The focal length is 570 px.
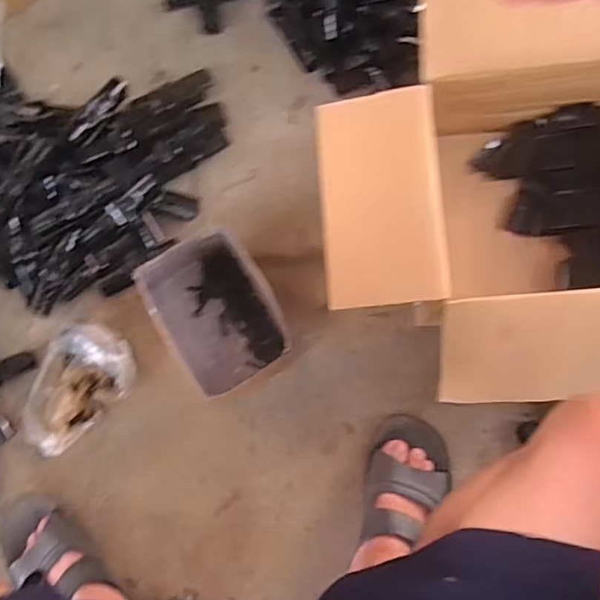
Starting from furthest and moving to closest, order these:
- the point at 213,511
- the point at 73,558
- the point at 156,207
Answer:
the point at 156,207 → the point at 213,511 → the point at 73,558

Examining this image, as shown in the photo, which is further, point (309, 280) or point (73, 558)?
point (309, 280)

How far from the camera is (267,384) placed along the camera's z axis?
30.56 inches

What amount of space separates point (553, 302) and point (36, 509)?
680 mm

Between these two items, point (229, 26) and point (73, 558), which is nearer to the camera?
point (73, 558)

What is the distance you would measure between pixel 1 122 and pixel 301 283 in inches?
19.75

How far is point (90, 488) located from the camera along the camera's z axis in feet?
2.36

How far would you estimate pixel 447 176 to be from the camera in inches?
33.92

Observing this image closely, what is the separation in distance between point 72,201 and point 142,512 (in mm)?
434

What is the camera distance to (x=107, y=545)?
2.322ft

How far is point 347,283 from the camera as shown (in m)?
0.69

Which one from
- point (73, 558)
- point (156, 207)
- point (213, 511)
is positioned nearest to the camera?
point (73, 558)

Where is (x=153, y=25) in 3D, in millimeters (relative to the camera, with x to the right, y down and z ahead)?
(-241, -444, 956)

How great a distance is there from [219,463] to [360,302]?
284mm

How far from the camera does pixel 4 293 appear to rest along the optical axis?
0.79 m

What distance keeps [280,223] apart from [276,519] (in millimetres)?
415

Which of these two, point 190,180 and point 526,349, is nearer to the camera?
point 526,349

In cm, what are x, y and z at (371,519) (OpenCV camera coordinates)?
(8.7, 27.1, 69.6)

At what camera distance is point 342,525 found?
732 mm

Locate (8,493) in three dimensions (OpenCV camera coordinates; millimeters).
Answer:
(-392, 260, 709)

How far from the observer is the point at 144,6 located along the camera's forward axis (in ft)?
3.12

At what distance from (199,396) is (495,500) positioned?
45.0 cm

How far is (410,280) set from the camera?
0.69m
